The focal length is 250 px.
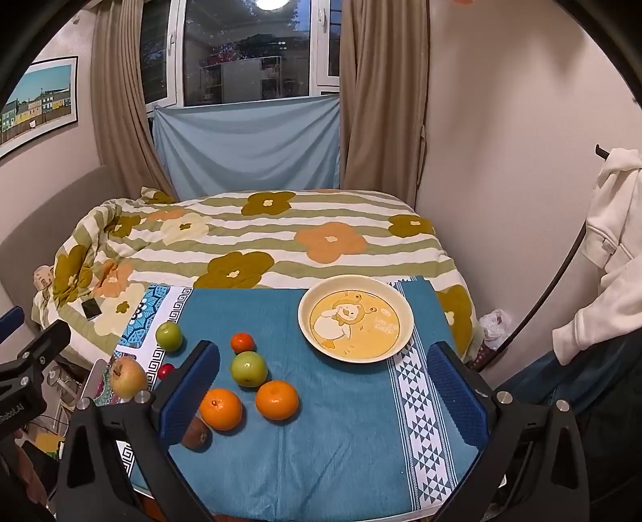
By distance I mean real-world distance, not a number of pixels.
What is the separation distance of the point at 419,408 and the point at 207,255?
2.944 ft

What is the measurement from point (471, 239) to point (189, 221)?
1350 mm

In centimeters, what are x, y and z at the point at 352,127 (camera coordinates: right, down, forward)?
(18.2, -85.6, 124.3)

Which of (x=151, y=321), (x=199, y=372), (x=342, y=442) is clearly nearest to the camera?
(x=199, y=372)

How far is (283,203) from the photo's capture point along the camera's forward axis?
1219 millimetres

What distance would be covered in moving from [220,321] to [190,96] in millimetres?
1612

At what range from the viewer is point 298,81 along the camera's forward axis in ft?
3.959

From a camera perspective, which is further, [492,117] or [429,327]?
[492,117]

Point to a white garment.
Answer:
[614, 225]

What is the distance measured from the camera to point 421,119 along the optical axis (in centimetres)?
116.4

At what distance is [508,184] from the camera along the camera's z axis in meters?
0.674

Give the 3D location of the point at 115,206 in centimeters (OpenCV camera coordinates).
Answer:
(-123.8, -41.2, 105.0)

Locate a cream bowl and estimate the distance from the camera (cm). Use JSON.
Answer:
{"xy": [316, 305], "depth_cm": 46.0}

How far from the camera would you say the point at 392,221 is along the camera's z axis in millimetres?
1115

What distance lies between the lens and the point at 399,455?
0.826 feet

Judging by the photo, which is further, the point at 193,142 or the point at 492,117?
the point at 193,142

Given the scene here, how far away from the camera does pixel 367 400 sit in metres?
0.323

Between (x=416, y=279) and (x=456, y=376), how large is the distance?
0.482 meters

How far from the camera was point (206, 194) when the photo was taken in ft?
5.160
